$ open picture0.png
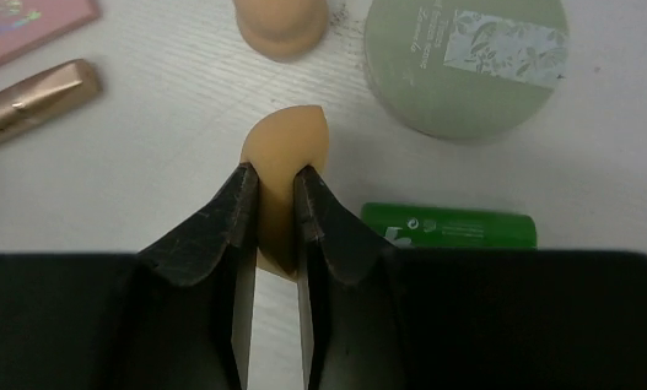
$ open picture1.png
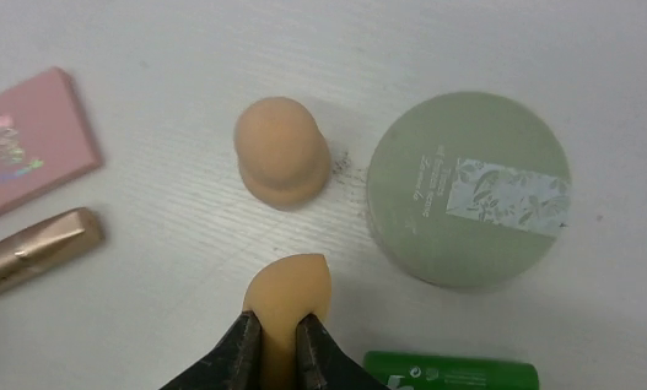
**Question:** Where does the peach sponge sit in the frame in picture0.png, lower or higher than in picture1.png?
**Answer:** higher

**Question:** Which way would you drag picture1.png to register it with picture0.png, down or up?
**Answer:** up

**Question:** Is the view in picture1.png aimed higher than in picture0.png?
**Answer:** yes

